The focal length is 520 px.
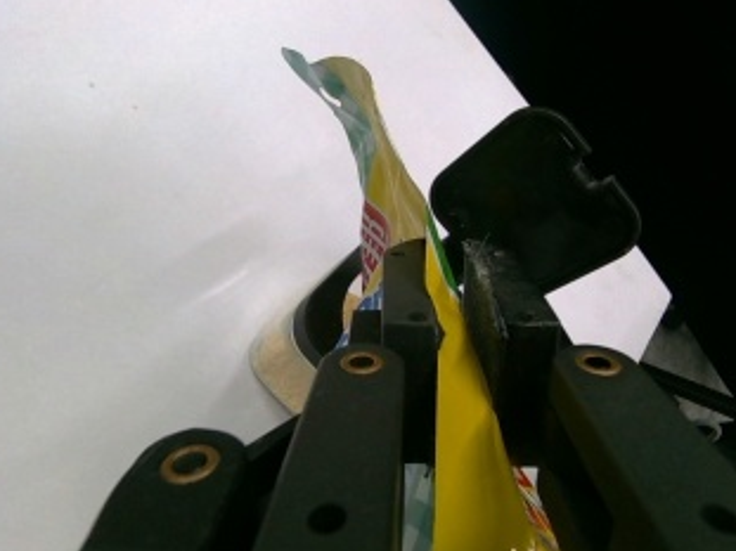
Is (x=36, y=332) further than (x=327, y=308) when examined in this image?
Yes

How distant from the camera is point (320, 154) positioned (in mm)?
330

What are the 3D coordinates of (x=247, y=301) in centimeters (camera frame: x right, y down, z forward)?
(-6.4, 1.4, 27.8)

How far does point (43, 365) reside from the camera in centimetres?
22.7

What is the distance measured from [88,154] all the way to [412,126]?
0.21 metres

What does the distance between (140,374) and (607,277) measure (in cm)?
36.3

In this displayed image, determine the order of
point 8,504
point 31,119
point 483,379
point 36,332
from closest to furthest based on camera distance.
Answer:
point 483,379, point 8,504, point 36,332, point 31,119

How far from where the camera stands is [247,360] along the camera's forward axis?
0.27m

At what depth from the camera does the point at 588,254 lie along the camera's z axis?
208 millimetres

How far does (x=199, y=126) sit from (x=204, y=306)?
106mm

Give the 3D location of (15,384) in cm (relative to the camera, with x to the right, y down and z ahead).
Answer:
(-14.6, 4.5, 22.0)

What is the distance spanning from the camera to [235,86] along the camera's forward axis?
0.32m

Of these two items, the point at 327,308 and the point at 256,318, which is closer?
the point at 327,308

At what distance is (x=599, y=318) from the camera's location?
408 millimetres

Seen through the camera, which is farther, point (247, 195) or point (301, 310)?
point (247, 195)

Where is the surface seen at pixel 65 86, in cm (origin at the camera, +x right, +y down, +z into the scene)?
(-15.4, -9.6, 26.9)

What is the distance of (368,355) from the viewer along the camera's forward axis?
7.9cm

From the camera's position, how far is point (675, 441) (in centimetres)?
5.9

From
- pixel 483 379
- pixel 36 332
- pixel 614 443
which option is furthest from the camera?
pixel 36 332

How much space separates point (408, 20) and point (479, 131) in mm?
107

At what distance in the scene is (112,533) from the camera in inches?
2.06

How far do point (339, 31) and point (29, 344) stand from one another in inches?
11.05

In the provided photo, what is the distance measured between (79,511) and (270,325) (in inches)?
4.56
